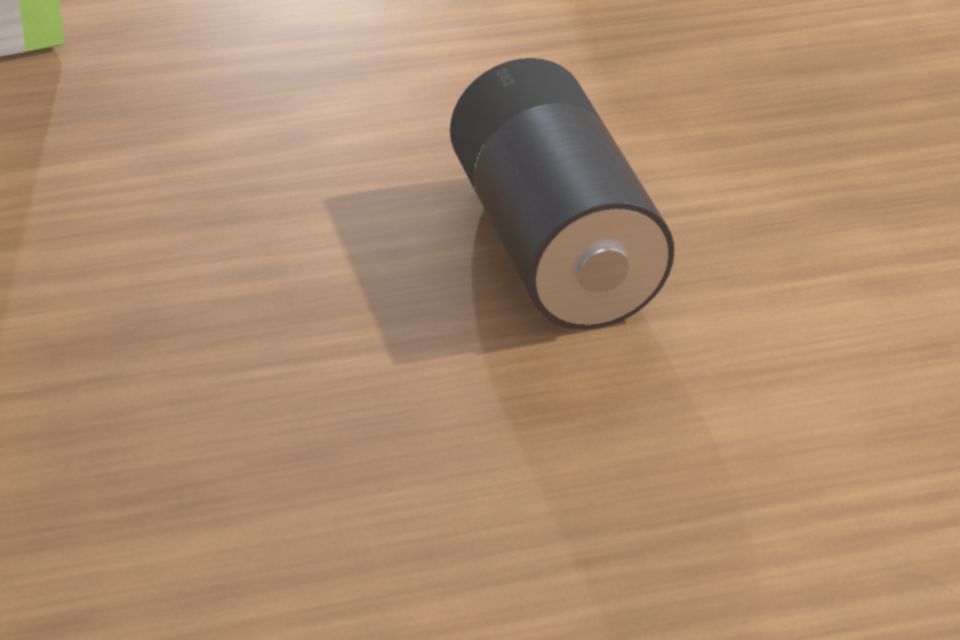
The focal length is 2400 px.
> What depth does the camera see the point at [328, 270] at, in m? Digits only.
0.538
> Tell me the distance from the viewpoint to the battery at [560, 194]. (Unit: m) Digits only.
0.506
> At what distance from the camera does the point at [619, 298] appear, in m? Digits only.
0.517
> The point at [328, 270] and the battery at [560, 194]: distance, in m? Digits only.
0.062
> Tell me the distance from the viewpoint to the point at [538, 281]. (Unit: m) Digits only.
0.508
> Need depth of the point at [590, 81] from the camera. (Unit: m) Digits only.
0.601
